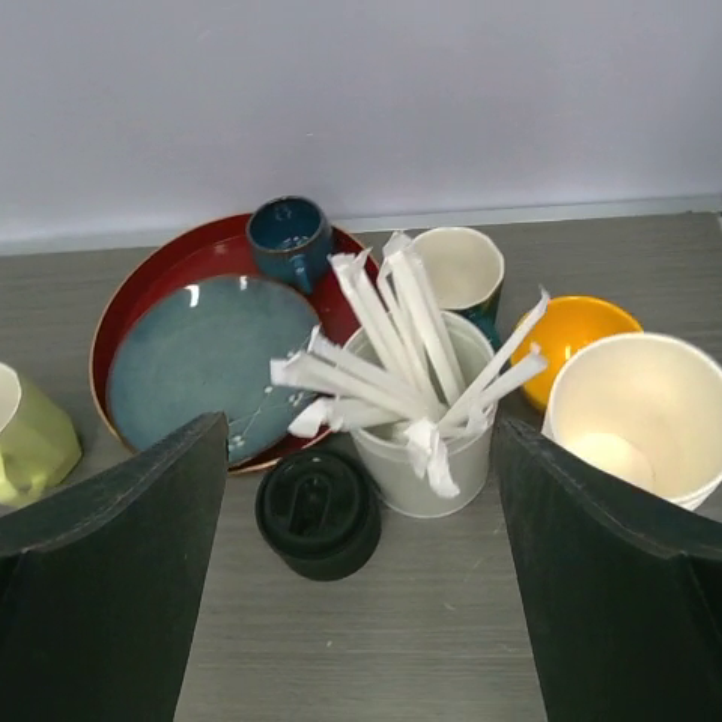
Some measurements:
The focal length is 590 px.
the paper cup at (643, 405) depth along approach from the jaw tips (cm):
11.1
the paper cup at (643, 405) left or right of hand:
right
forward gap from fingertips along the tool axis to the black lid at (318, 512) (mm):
107
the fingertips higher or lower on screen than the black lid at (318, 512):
higher
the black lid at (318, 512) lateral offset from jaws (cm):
left by 3.5
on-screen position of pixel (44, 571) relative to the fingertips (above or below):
below
